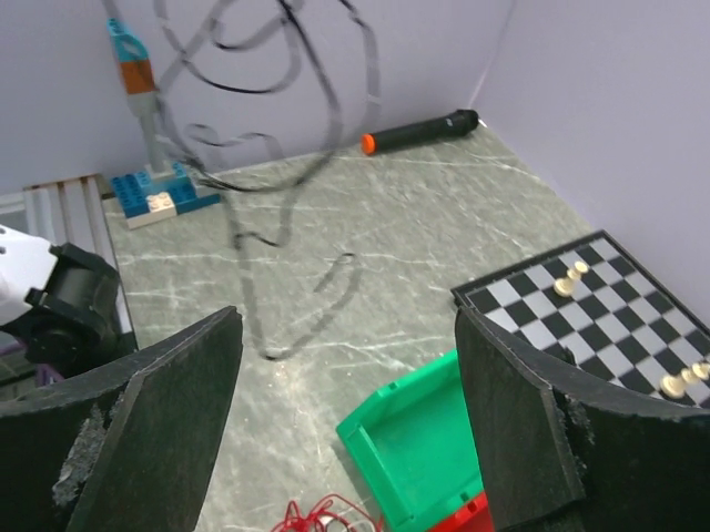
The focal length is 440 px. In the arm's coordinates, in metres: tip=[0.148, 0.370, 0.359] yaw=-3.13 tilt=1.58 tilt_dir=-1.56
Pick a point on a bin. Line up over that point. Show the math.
Bin: at (427, 442)
Where the gripper would land: (312, 517)
Offset right in the image ≈ 0.119 m
Offset up in the image ≈ 0.076 m
Image right, in the arm's axes = (cos(yaw), sin(yaw)) = (cos(-3.13), sin(-3.13)) = (-1.000, -0.012)
Image up, in the arm's axes = (-sin(yaw), cos(yaw)) = (0.012, -1.000)
Move = offset right × image right + offset up × image up = 0.119 × (-1.000, -0.012) + 0.076 × (0.012, -1.000) = (-0.118, -0.077) m
Target = tip + move = (0.148, 0.370) + (-0.118, -0.077) = (0.030, 0.293) m
Distance to move = √((-0.118)² + (-0.077)²) = 0.141 m
Lined up before moving (within 0.02 m)? 0.141 ≥ 0.02, so no
